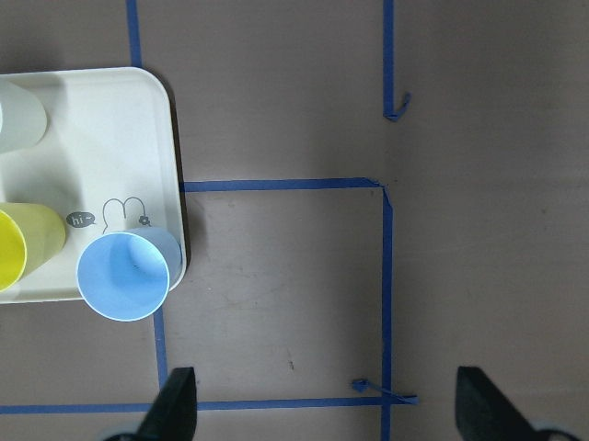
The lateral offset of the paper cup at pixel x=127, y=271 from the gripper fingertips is 18.1 cm to the left.
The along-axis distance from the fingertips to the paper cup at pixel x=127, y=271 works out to 25.8 cm.
